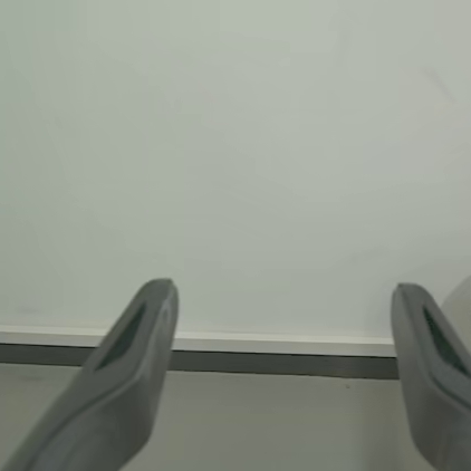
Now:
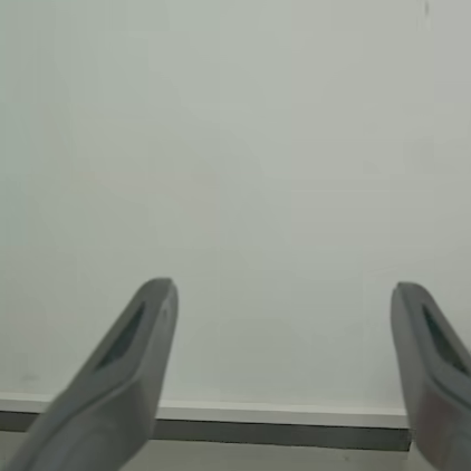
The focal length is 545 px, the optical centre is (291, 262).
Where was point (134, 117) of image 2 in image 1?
[128, 37]
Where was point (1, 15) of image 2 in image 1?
out of view
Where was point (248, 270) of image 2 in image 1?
[248, 199]
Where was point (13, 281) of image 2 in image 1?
[11, 213]
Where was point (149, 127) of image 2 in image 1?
[143, 48]
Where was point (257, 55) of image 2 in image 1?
out of view
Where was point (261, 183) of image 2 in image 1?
[261, 108]
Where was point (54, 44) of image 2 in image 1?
out of view
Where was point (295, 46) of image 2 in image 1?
out of view
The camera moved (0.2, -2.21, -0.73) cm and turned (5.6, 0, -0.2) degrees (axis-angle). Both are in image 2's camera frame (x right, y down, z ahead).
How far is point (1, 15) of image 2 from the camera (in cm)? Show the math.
Same point in image 1: out of view, so can't triangulate
Estimated depth ≈ 59.2 cm
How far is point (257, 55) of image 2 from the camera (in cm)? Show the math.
Same point in image 1: out of view, so can't triangulate
Estimated depth ≈ 59.0 cm
